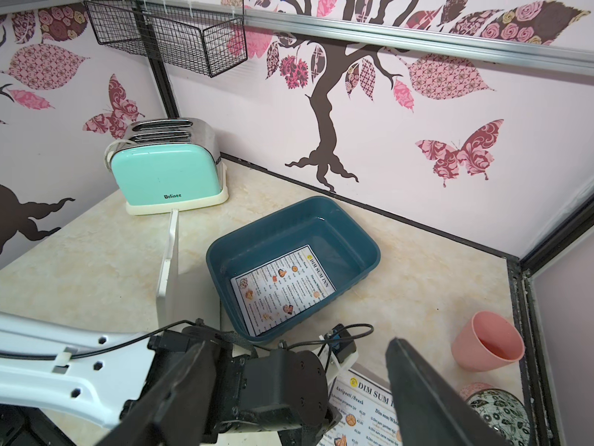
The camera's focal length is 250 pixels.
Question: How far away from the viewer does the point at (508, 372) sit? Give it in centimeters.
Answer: 49.0

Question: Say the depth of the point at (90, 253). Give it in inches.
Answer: 24.9

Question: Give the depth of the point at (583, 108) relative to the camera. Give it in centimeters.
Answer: 45.9

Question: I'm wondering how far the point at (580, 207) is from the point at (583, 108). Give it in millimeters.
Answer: 202

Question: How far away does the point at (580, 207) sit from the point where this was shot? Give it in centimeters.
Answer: 53.5

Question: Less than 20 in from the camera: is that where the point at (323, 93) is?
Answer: No

